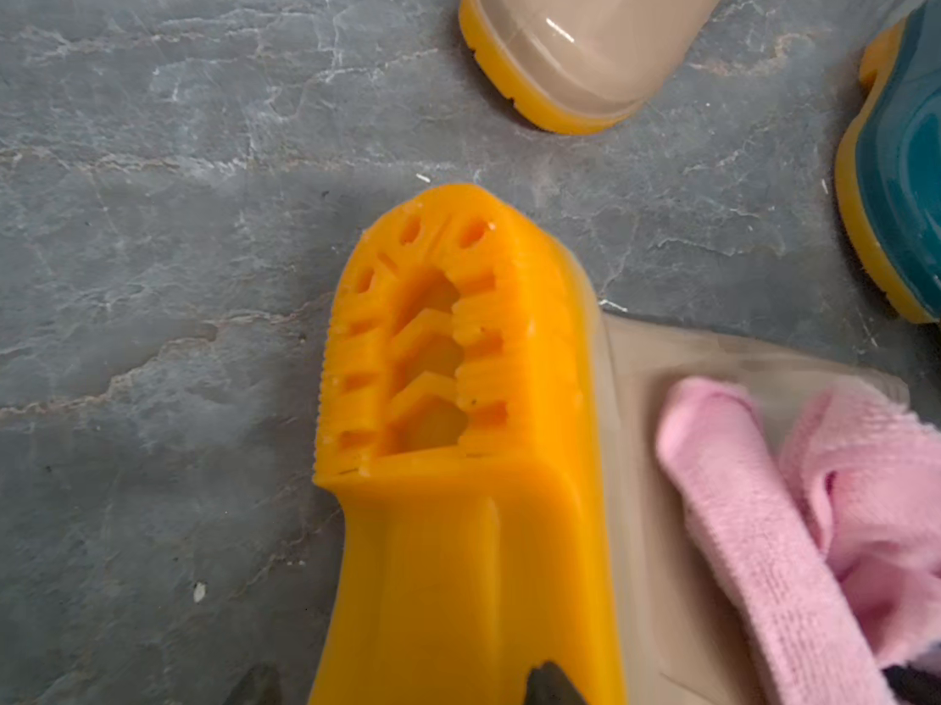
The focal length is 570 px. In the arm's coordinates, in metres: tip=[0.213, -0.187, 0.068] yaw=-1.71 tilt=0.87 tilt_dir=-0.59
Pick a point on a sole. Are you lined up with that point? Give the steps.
Sole: at (465, 541)
Where the gripper would land if it went straight down: (296, 630)
Offset right in the image: about 0.015 m
Offset up in the image: about 0.021 m
Image right, in the arm's axes = (cos(yaw), sin(yaw)) = (cos(-1.71), sin(-1.71)) = (-0.139, -0.990)
Image up, in the arm's axes = (-sin(yaw), cos(yaw)) = (0.990, -0.139)
Move = offset right * image right + offset up * image up = 0.015 * (-0.139, -0.990) + 0.021 * (0.990, -0.139) = (0.019, -0.018) m
Target = tip + move = (0.213, -0.187) + (0.019, -0.018) = (0.232, -0.205) m
Distance to move = sqrt(0.019^2 + (-0.018)^2) = 0.026 m
Lined up (within 0.02 m)? 0.026 >= 0.02, so no
